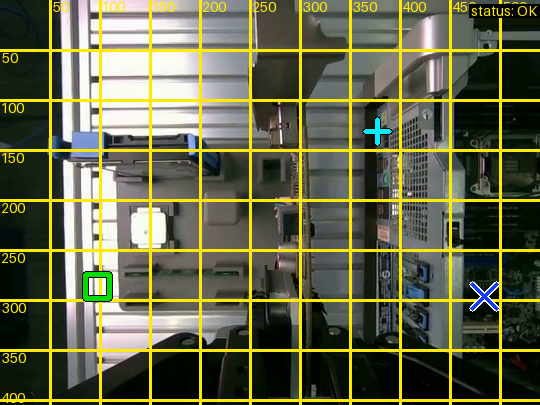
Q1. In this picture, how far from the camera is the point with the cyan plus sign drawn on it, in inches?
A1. 15.5

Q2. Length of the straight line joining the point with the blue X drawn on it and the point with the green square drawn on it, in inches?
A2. 19.1

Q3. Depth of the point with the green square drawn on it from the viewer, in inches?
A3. 16.6

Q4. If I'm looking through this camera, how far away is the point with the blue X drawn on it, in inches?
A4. 16.0

